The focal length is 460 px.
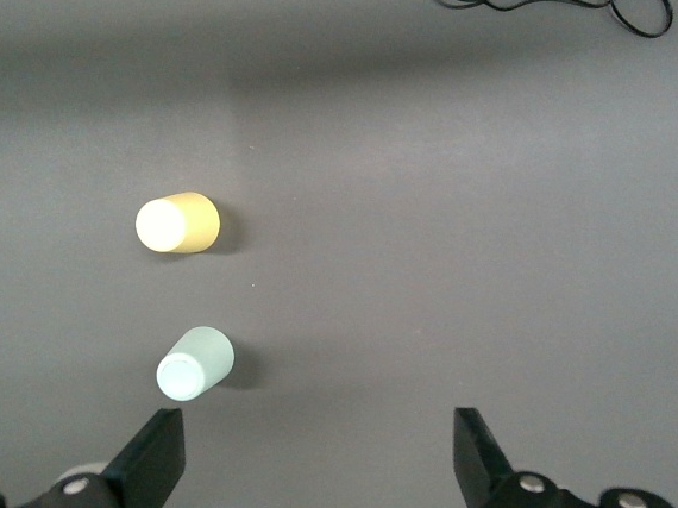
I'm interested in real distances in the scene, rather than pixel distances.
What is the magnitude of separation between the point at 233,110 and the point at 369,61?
0.569 ft

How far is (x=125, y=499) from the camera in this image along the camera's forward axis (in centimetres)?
11.3

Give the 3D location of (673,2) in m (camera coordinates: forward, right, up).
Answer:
(0.530, 0.385, 0.288)

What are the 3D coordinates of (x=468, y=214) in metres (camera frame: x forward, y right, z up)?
(0.564, 0.158, 0.048)

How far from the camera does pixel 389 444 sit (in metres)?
0.600

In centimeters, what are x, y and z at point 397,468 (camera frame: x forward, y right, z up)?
(60.3, 7.8, -28.4)

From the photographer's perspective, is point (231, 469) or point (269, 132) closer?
point (269, 132)

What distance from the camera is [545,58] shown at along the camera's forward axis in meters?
0.542

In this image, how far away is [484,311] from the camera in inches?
22.68

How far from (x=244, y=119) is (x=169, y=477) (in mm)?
488

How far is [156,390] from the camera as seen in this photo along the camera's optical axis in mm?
606

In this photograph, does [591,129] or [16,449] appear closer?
[591,129]

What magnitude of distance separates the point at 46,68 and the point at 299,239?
14.81 inches

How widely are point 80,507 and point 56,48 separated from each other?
629 mm

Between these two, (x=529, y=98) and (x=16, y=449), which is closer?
(x=529, y=98)

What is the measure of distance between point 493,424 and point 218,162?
1.588 feet

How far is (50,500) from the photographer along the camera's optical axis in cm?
10.2

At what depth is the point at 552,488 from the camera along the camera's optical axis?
0.103 m

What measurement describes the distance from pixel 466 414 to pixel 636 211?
538 mm

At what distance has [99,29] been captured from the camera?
0.560 metres

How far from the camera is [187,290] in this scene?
590 millimetres
